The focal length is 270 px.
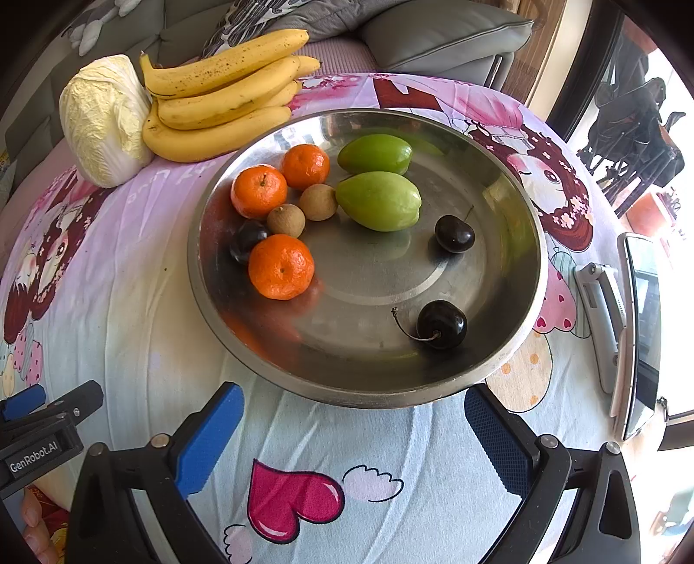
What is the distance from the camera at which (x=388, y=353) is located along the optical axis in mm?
143

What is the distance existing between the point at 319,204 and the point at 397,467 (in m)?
0.159

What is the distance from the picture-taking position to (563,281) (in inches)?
6.34

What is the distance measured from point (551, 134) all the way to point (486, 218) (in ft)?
0.897

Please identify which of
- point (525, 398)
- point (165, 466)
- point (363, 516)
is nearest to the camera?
point (165, 466)

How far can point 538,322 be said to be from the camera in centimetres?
14.6

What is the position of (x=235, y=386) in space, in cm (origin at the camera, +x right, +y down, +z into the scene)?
(-4.7, 3.2, 9.7)

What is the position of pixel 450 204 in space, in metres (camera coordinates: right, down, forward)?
(0.075, -0.077, 0.184)

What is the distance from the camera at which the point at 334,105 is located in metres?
0.241

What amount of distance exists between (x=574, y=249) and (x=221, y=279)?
276mm

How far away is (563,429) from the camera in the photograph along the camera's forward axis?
0.383 ft

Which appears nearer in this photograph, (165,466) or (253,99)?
(165,466)

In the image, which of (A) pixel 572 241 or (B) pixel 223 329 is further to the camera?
(A) pixel 572 241

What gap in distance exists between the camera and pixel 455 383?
10.8cm

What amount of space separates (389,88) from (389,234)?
25.6cm

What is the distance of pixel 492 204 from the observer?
0.174m

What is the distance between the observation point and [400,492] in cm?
11.0

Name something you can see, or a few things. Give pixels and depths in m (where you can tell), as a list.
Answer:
- stand (602, 329)
- Chinese cabbage (103, 121)
- grey sofa (433, 34)
- steel bowl (498, 355): 0.112 m
